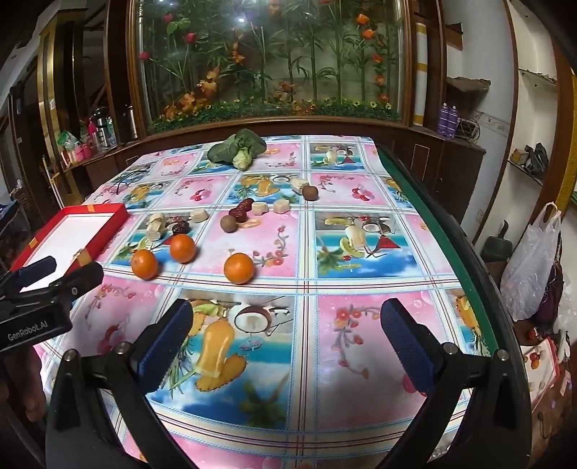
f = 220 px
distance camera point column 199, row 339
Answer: 17.7 centimetres.
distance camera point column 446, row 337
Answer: 16.5 centimetres.
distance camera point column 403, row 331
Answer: 7.8 centimetres.
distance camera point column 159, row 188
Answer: 41.4 centimetres.
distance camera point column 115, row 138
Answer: 116.8 centimetres.
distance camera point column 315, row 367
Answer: 16.0 centimetres.
